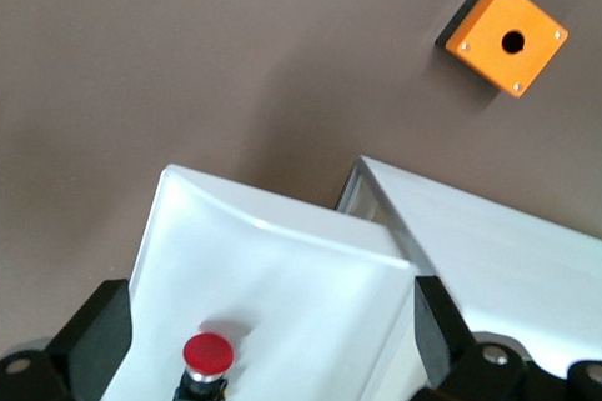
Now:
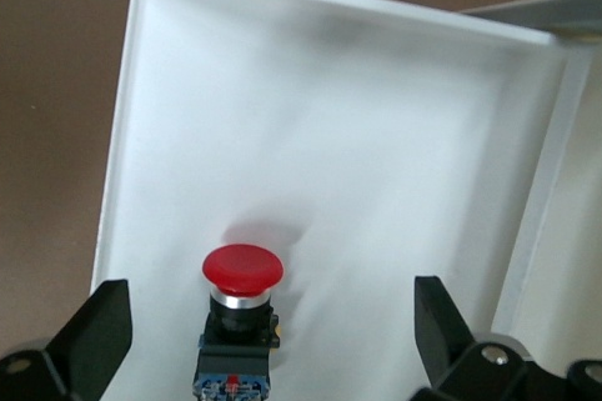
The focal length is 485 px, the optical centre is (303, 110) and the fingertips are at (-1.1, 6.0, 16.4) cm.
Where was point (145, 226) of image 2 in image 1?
[149, 313]
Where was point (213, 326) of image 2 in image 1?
[184, 387]
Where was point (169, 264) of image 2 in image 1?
[161, 337]
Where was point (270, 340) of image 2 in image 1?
[219, 400]
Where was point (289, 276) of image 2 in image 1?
[238, 356]
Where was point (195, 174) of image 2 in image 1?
[186, 286]
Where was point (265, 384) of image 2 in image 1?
out of view
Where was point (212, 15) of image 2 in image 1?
[212, 194]
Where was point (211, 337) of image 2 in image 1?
[182, 394]
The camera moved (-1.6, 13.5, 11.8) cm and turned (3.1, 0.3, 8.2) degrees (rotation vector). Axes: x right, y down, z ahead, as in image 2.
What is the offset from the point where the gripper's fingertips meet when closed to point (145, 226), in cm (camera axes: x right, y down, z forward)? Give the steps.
Same point in image 1: (149, 313)
Lens distortion: small
Corrected for the turn = (149, 313) rotated by (-3.1, -0.3, -8.2) degrees = (175, 366)
Disparity in y = 366 - 226 = 140 px
Pixels from centre = 366 - 110 = 256 px
Depth = (focal length * move down - pixels from centre * move ahead) / disparity = (485 * 13.5 - 256 * 11.8) / 140 = (6547.5 - 3020.8) / 140 = 3526.7 / 140 = 25.2 cm
Right of the camera = (x - centre x) * depth / focal length = (145 - 303) * 25.2 / 485 = -8.2 cm
Down from the camera = (y - centre y) * depth / focal length = (226 - 110) * 25.2 / 485 = 6.0 cm
From the fingertips = (right, down, depth) - fingertips = (-8.2, 6.0, 25.2) - (-1.1, 6.0, 16.4) = (-7.1, 0.0, 8.8) cm
Would closing now pinch that exact spot? no
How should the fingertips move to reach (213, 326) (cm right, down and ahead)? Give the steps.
Same point in image 1: (184, 387)
Lens distortion: small
Corrected for the turn = (184, 387) rotated by (-3.1, -0.3, -8.2) degrees = (221, 438)
Disparity in y = 438 - 326 = 112 px
Pixels from centre = 438 - 110 = 328 px
Depth = (focal length * move down - pixels from centre * move ahead) / disparity = (485 * 13.5 - 328 * 11.8) / 112 = (6547.5 - 3870.4) / 112 = 2677.1 / 112 = 23.9 cm
Right of the camera = (x - centre x) * depth / focal length = (213 - 303) * 23.9 / 485 = -4.4 cm
Down from the camera = (y - centre y) * depth / focal length = (326 - 110) * 23.9 / 485 = 10.6 cm
From the fingertips = (right, down, depth) - fingertips = (-4.4, 10.6, 23.9) - (-1.1, 6.0, 16.4) = (-3.3, 4.6, 7.5) cm
Would closing now pinch that exact spot? no
